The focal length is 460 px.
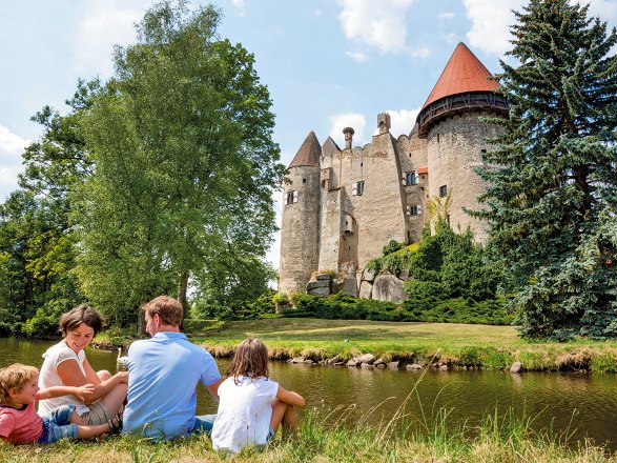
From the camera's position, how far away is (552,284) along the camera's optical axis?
1340 cm

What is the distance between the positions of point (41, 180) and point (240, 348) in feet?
87.3

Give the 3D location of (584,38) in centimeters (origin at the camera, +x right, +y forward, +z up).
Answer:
(944, 1504, 658)

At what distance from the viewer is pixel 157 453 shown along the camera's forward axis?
352 centimetres

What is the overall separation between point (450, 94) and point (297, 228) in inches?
691

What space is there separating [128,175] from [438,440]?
1791cm

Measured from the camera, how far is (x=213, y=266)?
2029cm

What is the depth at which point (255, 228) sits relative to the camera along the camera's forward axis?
24.6 meters

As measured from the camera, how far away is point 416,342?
14.7 m

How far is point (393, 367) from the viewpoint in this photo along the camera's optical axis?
12223 millimetres

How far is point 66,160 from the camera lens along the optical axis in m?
25.6

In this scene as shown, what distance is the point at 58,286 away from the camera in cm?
2634

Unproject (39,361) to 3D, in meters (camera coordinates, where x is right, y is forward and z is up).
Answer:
(-8.14, 14.60, -3.95)

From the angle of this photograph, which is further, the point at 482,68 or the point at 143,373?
the point at 482,68

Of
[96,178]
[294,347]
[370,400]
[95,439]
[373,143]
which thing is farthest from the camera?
[373,143]

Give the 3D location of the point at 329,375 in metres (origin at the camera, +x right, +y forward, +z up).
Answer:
(0.53, 11.17, -3.49)

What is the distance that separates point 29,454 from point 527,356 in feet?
35.7

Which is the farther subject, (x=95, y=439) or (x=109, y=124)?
(x=109, y=124)

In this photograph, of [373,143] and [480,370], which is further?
[373,143]

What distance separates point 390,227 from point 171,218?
23.0 m

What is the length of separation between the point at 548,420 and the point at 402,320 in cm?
1971

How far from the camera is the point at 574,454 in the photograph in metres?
3.73

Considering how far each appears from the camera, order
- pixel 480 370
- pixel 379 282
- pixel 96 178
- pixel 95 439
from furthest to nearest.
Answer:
pixel 379 282 > pixel 96 178 > pixel 480 370 > pixel 95 439
